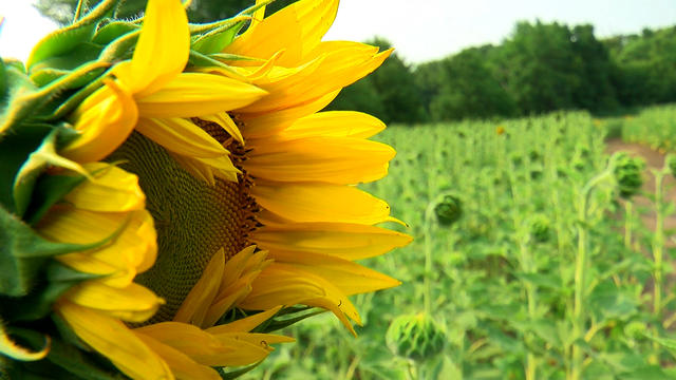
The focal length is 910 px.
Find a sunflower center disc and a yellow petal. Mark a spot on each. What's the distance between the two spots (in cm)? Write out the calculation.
Sunflower center disc: at (186, 215), depth ~ 40.4 cm
Yellow petal: at (330, 240), depth ~ 45.1 cm
Gap in the image plane ~ 6.5 cm
Depth gap = 45.1 - 40.4 = 4.7 cm
Total distance = sqrt(gap in the image plane**2 + depth gap**2) = sqrt(6.5**2 + 4.7**2) = 8.0 cm
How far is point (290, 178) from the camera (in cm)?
44.6
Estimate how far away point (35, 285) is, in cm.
33.7
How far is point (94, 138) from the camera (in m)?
0.34
